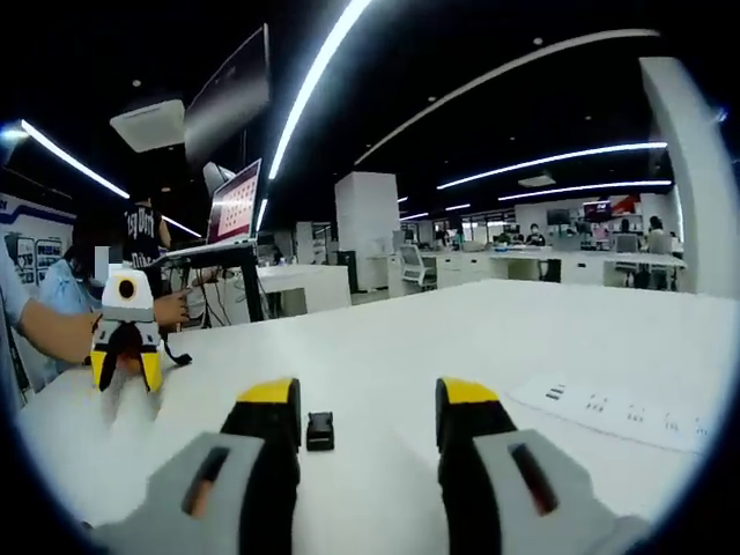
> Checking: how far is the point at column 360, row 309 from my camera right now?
roughly 52.2 centimetres
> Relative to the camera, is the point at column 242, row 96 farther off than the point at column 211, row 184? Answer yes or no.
no
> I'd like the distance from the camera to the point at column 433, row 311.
roughly 45.5 centimetres
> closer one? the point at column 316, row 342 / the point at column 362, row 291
the point at column 316, row 342
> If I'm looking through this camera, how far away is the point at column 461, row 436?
roughly 6.4 centimetres
